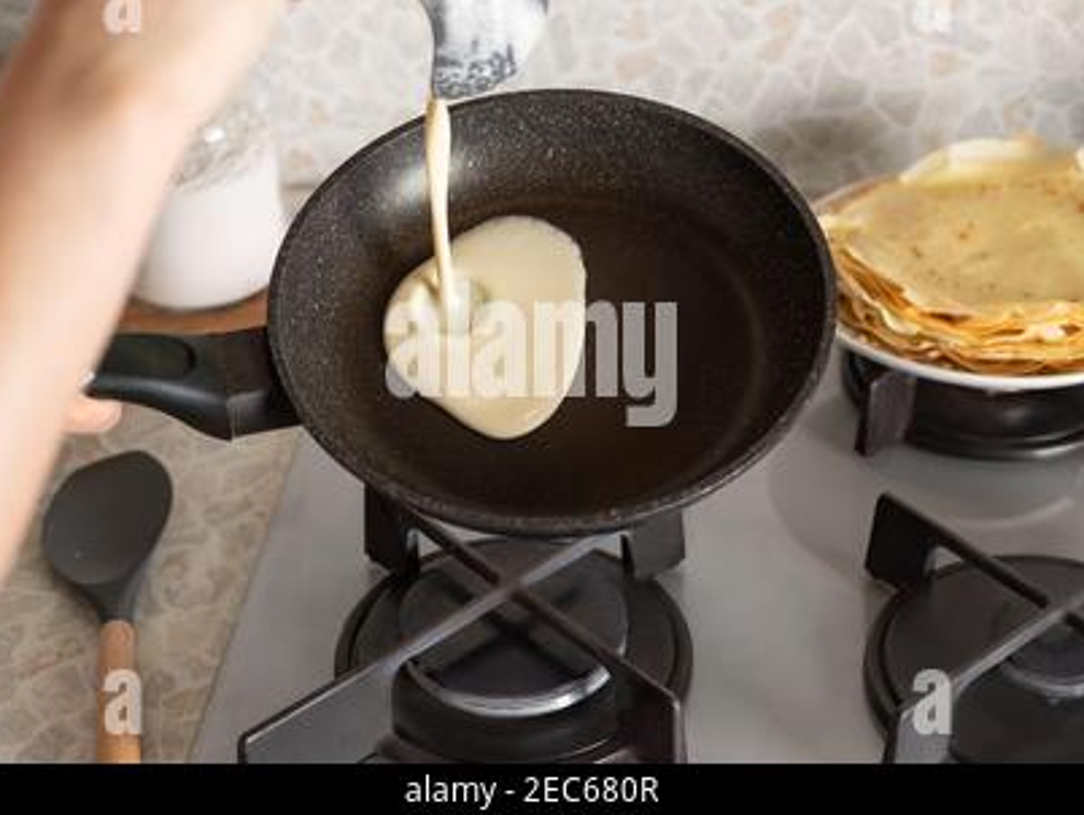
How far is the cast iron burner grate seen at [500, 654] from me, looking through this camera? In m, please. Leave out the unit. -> 1.29
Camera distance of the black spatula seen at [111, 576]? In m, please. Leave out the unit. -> 1.36
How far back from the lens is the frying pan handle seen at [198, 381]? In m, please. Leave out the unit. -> 1.26
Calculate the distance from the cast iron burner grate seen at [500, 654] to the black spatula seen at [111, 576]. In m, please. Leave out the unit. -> 0.22
